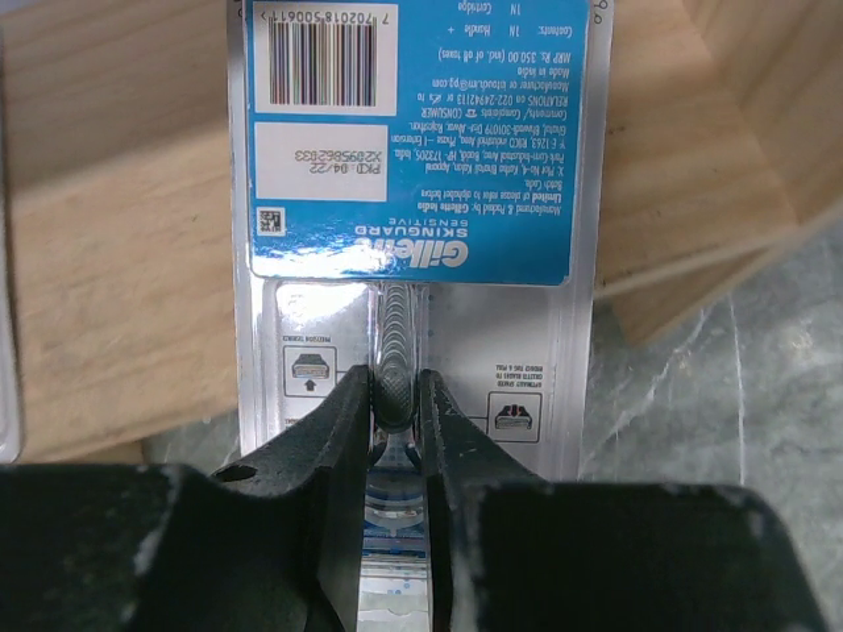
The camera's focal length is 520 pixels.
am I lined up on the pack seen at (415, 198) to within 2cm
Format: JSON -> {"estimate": false}
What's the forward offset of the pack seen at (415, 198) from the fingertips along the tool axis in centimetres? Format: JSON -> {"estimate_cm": 2.1}
